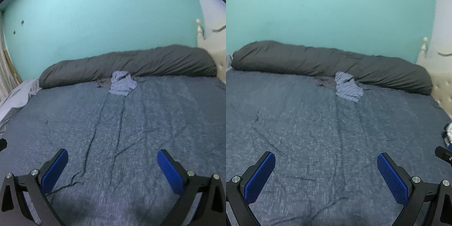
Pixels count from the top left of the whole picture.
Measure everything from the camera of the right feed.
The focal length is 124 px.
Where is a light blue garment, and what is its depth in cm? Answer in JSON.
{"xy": [348, 87], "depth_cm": 73.5}
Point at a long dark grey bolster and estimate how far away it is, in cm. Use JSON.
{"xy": [331, 62], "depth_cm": 81.8}
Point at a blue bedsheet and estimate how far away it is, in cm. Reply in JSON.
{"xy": [305, 123], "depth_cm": 48.7}
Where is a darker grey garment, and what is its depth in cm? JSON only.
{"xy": [325, 81], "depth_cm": 78.1}
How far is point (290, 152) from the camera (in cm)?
37.5
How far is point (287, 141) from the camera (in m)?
0.406
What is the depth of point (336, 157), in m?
0.381
